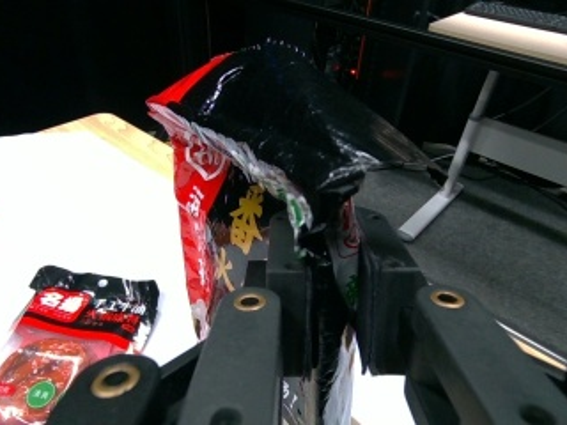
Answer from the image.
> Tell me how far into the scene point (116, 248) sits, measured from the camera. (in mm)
405 millimetres
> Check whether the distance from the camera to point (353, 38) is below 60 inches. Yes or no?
no
